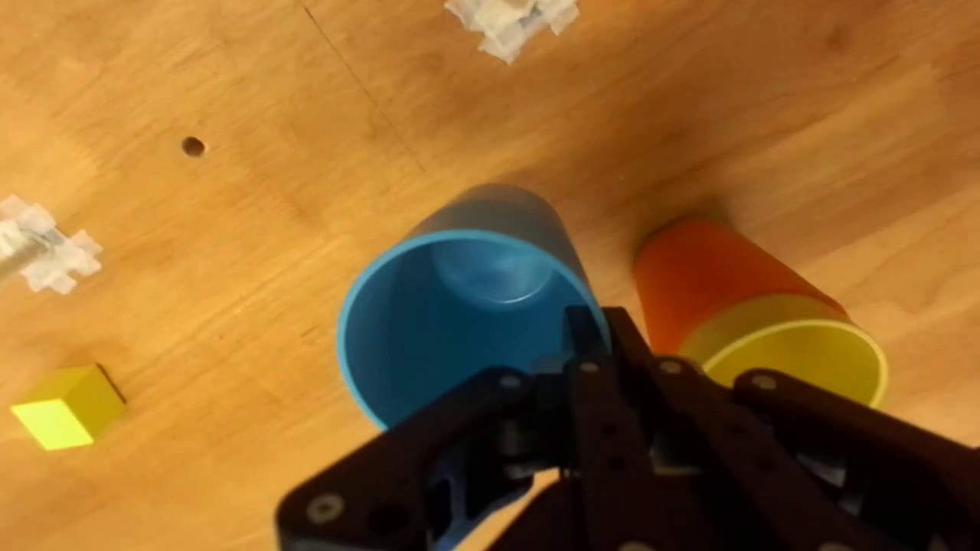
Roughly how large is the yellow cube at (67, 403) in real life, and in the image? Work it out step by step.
True span: about 4.2 cm
Opposite edges: (46, 378), (96, 438)
Span in pixels = sqrt((96 - 46)^2 + (438 - 378)^2) = 78 px
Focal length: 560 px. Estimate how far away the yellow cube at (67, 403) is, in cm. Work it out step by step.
Depth = focal length * true span / span in pixels = 560 * 4.2 / 78 = 30.2 cm
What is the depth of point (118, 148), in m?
0.251
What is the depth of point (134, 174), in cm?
25.8
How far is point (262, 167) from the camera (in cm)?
25.9
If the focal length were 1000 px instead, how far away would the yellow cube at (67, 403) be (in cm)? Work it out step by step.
Depth = focal length * true span / span in pixels = 1000 * 4.2 / 78 = 53.8 cm
